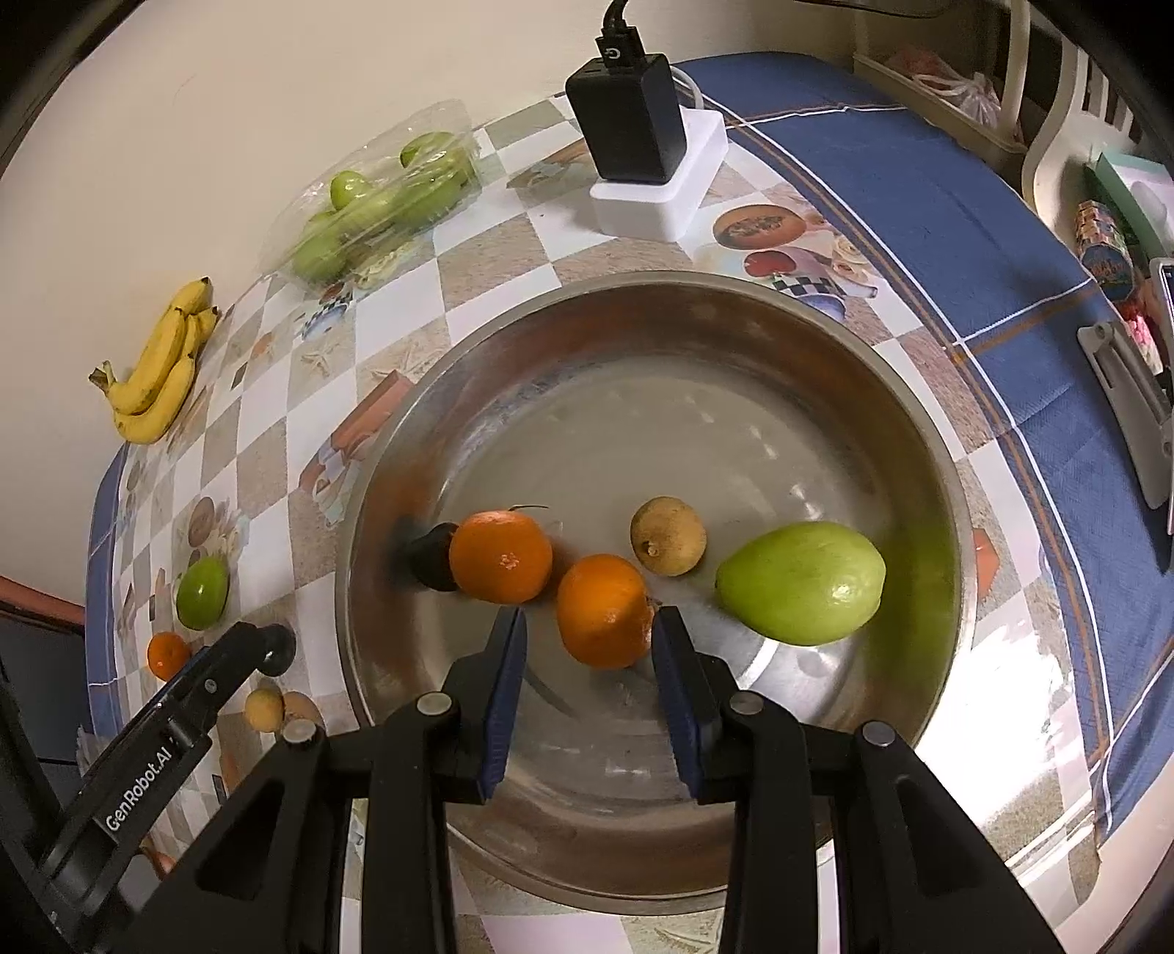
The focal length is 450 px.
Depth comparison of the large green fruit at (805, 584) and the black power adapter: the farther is the black power adapter.
